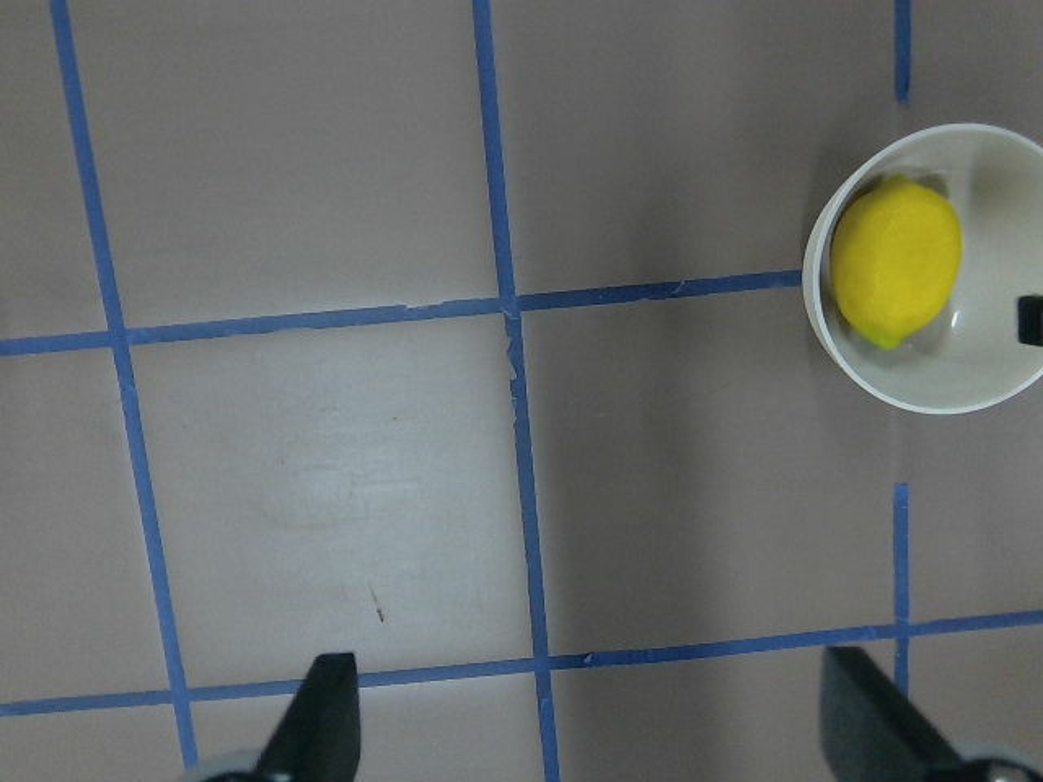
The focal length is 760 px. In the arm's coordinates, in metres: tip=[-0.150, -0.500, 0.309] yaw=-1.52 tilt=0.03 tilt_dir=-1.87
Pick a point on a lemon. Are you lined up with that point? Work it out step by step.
Lemon: pixel (897, 240)
Going straight down, the gripper lands at: (535, 423)
Error right in the picture ≈ 0.195 m
Error up in the picture ≈ 0.104 m
Picture right, in the arm's axes = (cos(yaw), sin(yaw)) = (cos(-1.52), sin(-1.52)) = (0.051, -0.999)
Picture up, in the arm's axes = (-sin(yaw), cos(yaw)) = (0.999, 0.051)
Move = error right * picture right + error up * picture up = 0.195 * (0.051, -0.999) + 0.104 * (0.999, 0.051) = (0.114, -0.190) m
Goal = tip + move = (-0.150, -0.500) + (0.114, -0.190) = (-0.036, -0.690) m
Length of the move = sqrt(0.114^2 + (-0.190)^2) = 0.222 m
Lined up (within 0.02 m)? 0.222 >= 0.02, so no
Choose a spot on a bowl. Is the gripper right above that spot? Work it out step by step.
Bowl: pixel (965, 362)
Going straight down, the gripper lands at: (535, 423)
Error right in the picture ≈ 0.253 m
Error up in the picture ≈ 0.034 m
Picture right, in the arm's axes = (cos(yaw), sin(yaw)) = (cos(-1.52), sin(-1.52)) = (0.051, -0.999)
Picture up, in the arm's axes = (-sin(yaw), cos(yaw)) = (0.999, 0.051)
Move = error right * picture right + error up * picture up = 0.253 * (0.051, -0.999) + 0.034 * (0.999, 0.051) = (0.047, -0.251) m
Goal = tip + move = (-0.150, -0.500) + (0.047, -0.251) = (-0.103, -0.751) m
Length of the move = sqrt(0.047^2 + (-0.251)^2) = 0.255 m
Lined up (within 0.02 m)? 0.255 >= 0.02, so no
